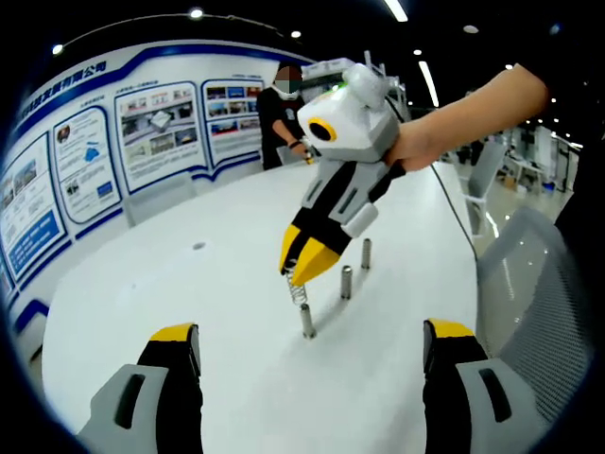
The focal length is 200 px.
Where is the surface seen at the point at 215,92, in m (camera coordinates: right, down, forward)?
(-1.081, -1.630, 1.736)

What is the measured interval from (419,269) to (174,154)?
225.6 cm

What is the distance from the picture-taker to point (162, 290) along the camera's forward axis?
322 mm

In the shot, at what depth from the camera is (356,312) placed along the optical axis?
0.260m

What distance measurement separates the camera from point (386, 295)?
0.918ft

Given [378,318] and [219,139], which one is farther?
[219,139]

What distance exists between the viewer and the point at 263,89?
2211 millimetres

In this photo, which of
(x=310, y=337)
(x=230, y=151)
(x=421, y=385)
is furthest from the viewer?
(x=230, y=151)

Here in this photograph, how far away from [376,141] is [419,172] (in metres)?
1.022

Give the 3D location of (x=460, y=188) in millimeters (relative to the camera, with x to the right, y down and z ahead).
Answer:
(688, -194, 693)

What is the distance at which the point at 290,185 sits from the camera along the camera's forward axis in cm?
88.6

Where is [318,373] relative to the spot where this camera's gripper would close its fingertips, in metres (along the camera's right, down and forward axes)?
(0.008, 0.102, 0.072)

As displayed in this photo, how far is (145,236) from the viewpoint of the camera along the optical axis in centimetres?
57.7

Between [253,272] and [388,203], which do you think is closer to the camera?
[253,272]

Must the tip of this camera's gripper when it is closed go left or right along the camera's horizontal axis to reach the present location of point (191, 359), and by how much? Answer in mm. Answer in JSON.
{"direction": "left", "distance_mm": 55}

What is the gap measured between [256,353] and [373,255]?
270 mm

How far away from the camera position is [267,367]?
0.197 meters

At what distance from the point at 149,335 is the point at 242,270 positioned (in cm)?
22.3

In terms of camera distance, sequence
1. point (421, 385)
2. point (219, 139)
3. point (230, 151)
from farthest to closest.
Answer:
1. point (230, 151)
2. point (219, 139)
3. point (421, 385)

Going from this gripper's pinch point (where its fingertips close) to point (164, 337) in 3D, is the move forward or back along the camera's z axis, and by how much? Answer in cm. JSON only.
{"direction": "back", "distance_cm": 4.6}

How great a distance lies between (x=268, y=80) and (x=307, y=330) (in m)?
3.071

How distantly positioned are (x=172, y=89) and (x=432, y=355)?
8.189 ft

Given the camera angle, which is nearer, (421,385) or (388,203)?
(421,385)

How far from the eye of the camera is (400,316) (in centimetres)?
24.1

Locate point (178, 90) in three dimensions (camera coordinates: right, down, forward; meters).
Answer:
(-1.377, -1.506, 1.391)

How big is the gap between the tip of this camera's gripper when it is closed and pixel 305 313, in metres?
0.097

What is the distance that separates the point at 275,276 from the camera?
1.144ft
